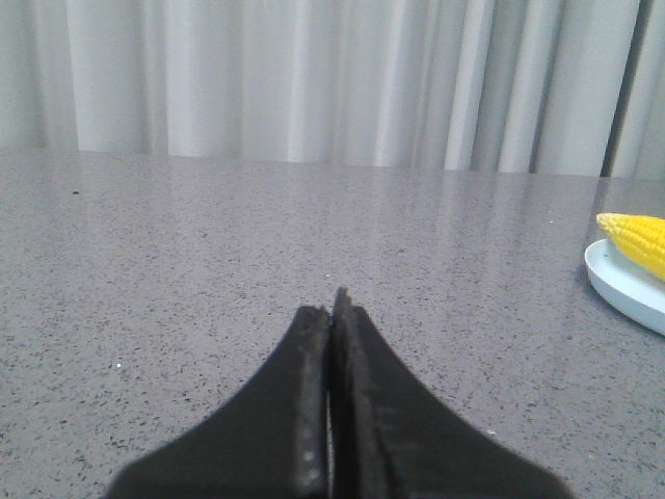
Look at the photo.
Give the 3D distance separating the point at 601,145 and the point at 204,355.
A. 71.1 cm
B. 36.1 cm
A. 71.1 cm
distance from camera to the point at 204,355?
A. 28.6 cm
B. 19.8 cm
A. 28.6 cm
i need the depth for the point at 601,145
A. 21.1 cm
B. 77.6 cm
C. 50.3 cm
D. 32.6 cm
B. 77.6 cm
